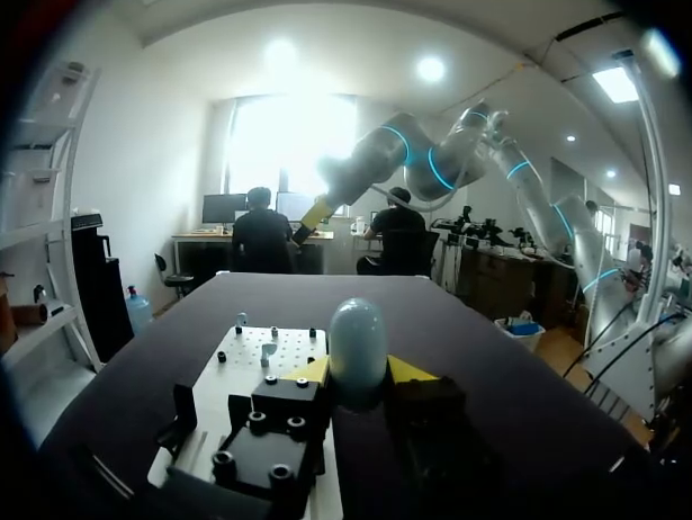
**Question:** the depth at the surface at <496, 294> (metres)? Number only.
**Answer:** 1.50

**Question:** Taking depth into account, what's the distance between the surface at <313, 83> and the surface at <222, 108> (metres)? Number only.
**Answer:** 1.23

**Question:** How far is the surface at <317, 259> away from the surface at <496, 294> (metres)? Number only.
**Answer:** 1.62

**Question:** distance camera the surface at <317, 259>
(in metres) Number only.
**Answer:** 2.27

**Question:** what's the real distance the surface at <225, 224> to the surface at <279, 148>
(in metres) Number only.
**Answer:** 1.07

